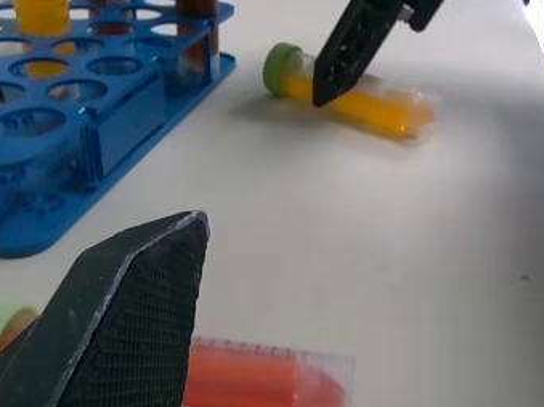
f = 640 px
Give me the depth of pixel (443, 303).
25.0 cm
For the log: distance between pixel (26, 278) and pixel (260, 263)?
9.2 cm
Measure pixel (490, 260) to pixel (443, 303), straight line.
4.0 cm
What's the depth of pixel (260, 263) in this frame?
27.2 cm
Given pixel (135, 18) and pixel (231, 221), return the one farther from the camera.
pixel (135, 18)
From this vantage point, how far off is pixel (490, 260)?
27.5 cm
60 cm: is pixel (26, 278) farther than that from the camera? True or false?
false
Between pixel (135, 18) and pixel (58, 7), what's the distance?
4.9 cm
